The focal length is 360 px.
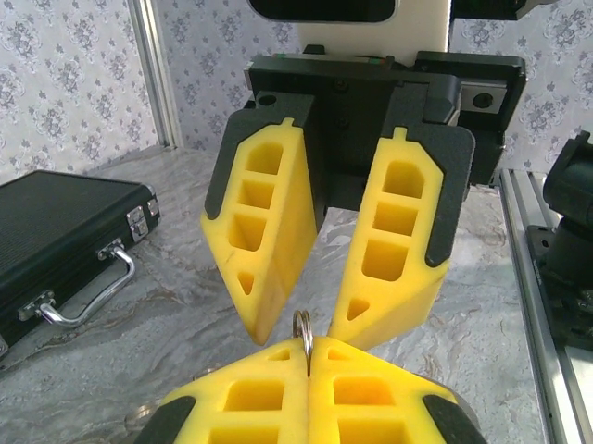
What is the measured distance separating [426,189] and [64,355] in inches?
13.92

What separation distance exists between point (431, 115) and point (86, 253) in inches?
15.53

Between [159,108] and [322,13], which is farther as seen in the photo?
[159,108]

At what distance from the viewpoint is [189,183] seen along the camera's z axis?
0.626m

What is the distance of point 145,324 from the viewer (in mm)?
350

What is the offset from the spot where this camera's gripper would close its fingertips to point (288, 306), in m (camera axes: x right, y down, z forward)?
(-0.014, 0.050, 0.274)

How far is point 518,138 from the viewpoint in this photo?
0.621m

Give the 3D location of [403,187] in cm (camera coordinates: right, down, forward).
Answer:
(3.0, -1.0, 10.6)

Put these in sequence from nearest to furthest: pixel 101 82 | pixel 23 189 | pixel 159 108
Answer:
1. pixel 23 189
2. pixel 101 82
3. pixel 159 108

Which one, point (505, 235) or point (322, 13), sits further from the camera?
point (505, 235)

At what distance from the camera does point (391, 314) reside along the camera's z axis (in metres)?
0.093

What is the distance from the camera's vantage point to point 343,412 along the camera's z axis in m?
0.059

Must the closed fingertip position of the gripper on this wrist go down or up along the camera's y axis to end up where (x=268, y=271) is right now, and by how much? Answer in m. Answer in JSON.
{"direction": "up", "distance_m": 0.021}

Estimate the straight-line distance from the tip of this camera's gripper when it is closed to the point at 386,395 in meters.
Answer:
0.029

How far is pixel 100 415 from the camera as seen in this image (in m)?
0.271

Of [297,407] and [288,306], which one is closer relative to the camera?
[297,407]

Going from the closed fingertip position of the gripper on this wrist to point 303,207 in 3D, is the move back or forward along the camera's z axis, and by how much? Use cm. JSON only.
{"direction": "forward", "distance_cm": 3.5}

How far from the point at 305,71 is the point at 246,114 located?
0.077 feet

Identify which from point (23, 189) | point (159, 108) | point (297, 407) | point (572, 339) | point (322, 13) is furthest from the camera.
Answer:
point (159, 108)

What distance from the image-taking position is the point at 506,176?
0.631m

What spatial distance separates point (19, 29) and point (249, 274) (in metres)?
0.691

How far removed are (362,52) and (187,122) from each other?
2.658 ft

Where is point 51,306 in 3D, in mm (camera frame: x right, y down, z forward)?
(-234, 79, 337)

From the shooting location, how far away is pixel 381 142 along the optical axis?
0.104 m

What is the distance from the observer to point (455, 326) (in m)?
0.341

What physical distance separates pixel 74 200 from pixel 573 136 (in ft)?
2.436

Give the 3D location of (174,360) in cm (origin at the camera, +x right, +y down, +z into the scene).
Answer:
(-11.0, 12.0, 31.4)
